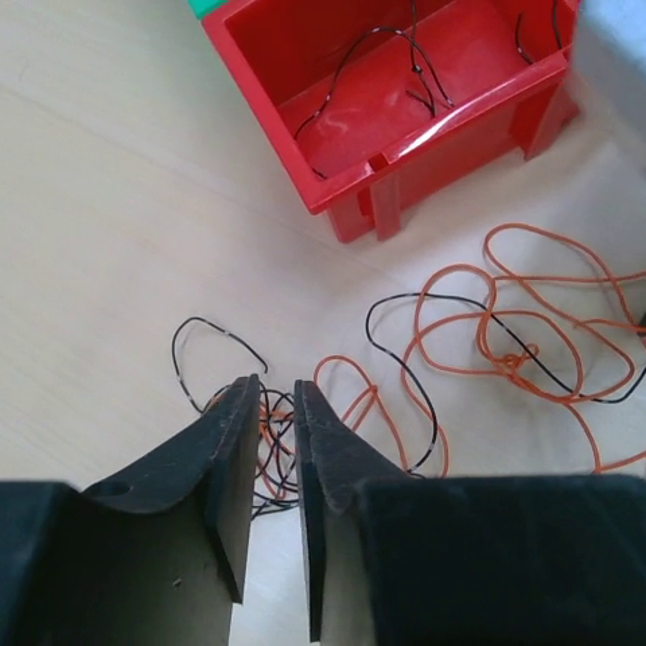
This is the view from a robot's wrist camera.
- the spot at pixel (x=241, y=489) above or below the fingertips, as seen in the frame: Below.
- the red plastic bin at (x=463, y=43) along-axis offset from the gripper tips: 23.6 cm.
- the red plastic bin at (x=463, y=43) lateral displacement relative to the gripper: 10.4 cm right.
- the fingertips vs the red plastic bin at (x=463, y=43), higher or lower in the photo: Lower.
